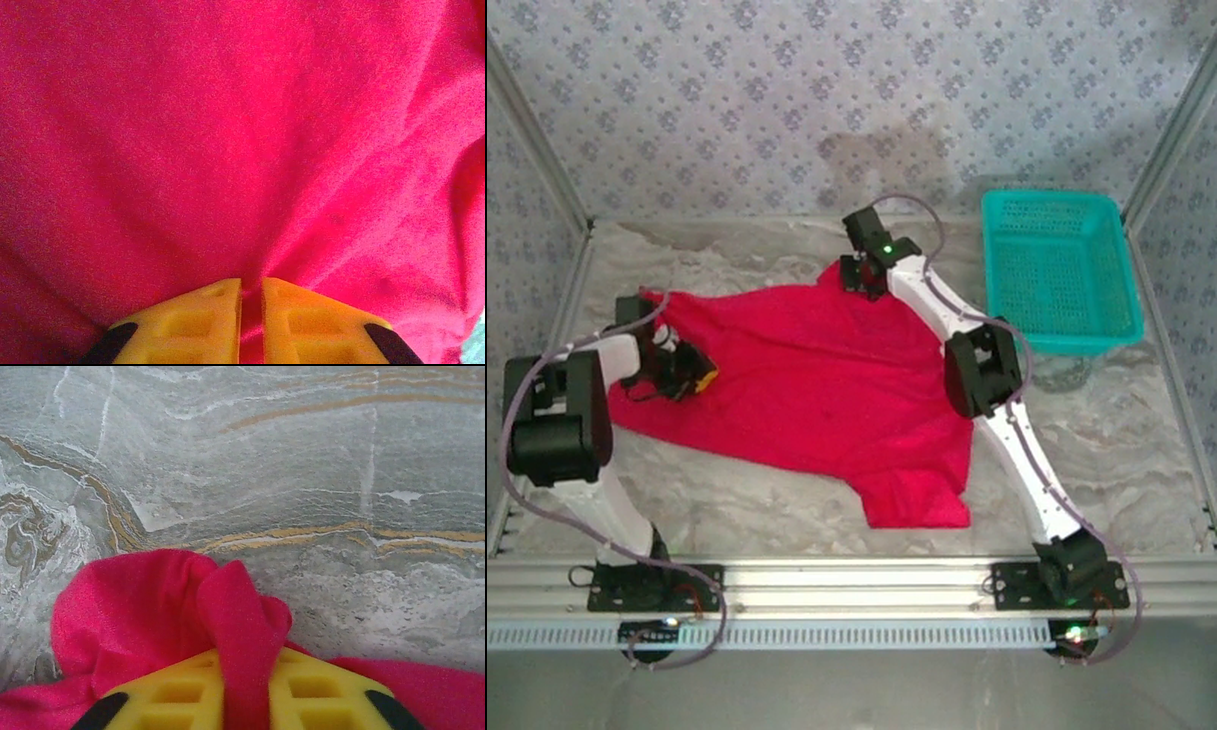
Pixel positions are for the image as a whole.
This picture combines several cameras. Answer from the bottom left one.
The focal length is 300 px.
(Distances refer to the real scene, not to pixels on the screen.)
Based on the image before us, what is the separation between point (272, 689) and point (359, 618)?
0.040m

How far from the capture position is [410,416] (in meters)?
0.095

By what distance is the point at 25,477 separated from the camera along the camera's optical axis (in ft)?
0.422

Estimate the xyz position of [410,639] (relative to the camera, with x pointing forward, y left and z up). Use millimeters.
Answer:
(87, -50, -27)

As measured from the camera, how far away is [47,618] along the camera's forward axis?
4.61 inches

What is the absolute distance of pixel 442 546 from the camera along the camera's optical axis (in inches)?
3.48

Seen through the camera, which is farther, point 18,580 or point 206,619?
point 18,580

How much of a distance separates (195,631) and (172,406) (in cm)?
8.6

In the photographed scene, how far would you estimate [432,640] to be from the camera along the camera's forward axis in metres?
0.086

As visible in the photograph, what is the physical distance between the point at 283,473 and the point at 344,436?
2.4 centimetres

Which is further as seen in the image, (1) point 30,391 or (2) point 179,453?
(1) point 30,391

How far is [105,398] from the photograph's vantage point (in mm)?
124

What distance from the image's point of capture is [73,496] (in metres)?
0.121

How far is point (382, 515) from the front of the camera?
9.3 cm

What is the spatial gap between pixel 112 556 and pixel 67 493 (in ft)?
0.119

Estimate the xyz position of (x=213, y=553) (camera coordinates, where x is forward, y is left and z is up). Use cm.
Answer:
(10.5, 1.1, -0.2)

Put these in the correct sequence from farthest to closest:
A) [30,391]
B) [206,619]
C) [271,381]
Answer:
[30,391], [271,381], [206,619]

